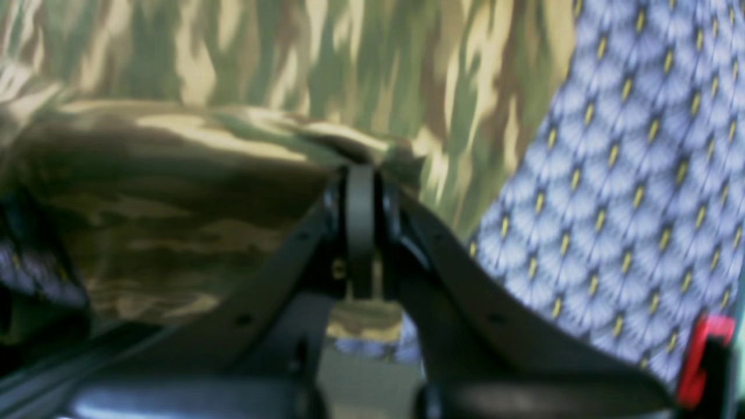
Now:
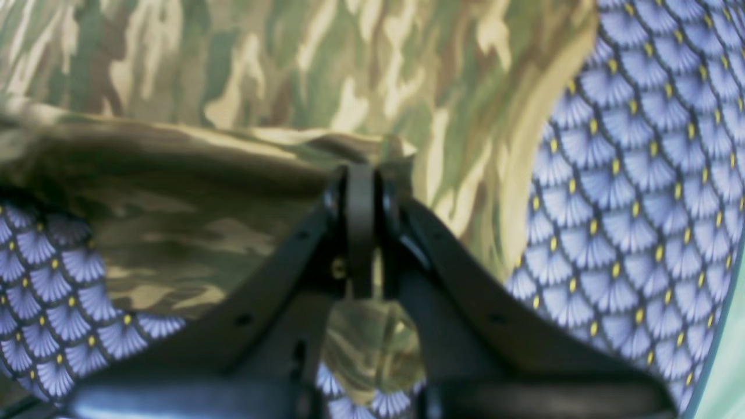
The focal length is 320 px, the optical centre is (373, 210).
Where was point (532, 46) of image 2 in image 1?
out of view
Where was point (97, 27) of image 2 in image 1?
out of view
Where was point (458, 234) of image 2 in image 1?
[499, 51]
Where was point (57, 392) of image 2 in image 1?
hidden
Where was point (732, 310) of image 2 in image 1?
out of view
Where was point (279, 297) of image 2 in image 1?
on the gripper
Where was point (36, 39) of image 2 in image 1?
out of view
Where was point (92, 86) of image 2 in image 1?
out of view
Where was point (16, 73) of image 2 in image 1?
out of view
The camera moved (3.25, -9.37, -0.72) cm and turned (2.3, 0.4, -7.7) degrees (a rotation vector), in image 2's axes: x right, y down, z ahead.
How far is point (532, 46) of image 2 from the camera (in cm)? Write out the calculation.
In image 1: out of view, so can't triangulate
Estimated depth: about 20.5 cm
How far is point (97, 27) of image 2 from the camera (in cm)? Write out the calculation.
In image 1: out of view, so can't triangulate
Estimated depth: about 20.7 cm
